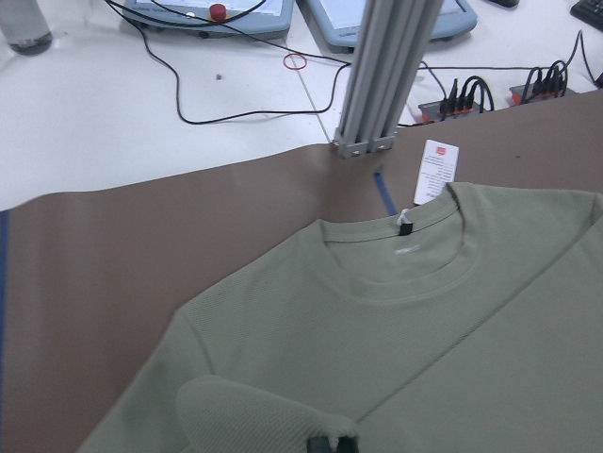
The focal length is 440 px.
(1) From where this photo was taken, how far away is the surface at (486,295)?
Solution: 44.3 cm
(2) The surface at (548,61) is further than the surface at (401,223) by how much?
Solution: 34.1 cm
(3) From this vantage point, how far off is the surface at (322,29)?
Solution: 77.9 cm
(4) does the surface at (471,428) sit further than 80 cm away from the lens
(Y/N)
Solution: N
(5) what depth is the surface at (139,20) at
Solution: 75.8 cm
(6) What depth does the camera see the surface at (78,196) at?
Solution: 46.5 cm
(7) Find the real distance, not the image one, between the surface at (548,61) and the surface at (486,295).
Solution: 60.0 cm
